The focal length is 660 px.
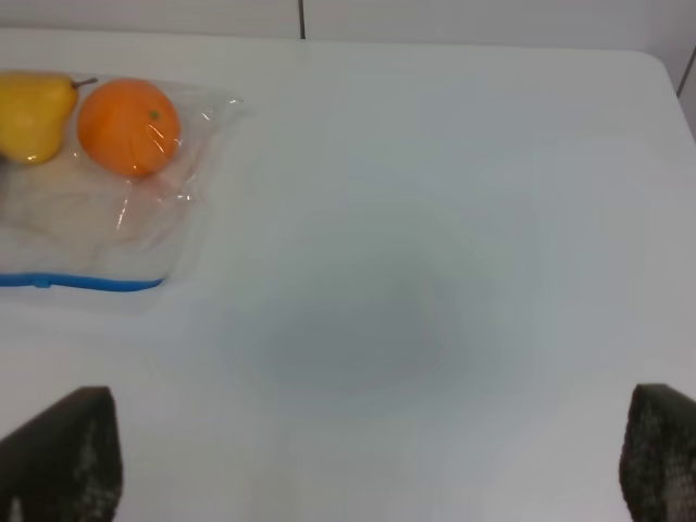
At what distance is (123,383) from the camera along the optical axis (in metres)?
0.40

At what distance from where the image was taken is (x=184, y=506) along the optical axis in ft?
1.17

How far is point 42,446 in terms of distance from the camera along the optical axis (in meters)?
0.10

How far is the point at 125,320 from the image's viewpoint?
0.43 m

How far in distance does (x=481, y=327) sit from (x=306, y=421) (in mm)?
130

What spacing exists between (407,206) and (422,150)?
0.07m

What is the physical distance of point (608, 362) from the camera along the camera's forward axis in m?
0.42

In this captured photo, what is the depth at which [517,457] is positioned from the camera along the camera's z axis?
1.232 ft

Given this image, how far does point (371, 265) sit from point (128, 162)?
7.94 inches

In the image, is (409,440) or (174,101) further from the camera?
(174,101)

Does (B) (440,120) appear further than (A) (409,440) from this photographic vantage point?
Yes

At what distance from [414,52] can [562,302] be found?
12.42 inches

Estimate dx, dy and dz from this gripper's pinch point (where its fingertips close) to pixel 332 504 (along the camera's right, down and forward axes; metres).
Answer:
(-0.012, 0.100, 0.238)

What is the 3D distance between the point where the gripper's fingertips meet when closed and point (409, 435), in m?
0.27

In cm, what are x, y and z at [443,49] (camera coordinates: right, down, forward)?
(9.0, -20.7, 65.0)

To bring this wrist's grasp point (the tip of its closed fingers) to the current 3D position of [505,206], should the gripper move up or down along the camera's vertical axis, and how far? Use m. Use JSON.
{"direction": "up", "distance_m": 0.073}

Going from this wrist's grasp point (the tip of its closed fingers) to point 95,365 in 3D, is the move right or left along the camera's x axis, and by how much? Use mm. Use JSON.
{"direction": "left", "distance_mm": 160}

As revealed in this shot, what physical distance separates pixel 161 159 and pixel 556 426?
0.34 meters

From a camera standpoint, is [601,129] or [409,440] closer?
[409,440]

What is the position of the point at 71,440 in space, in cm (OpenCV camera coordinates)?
(-4.5, 2.9, 10.7)

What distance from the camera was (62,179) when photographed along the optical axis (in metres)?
0.53

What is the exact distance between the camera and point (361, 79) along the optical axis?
61.6cm

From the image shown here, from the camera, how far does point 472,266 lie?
467mm

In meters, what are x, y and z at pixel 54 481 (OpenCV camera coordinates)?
(-0.045, 0.034, 0.103)

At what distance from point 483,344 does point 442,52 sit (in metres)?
0.34
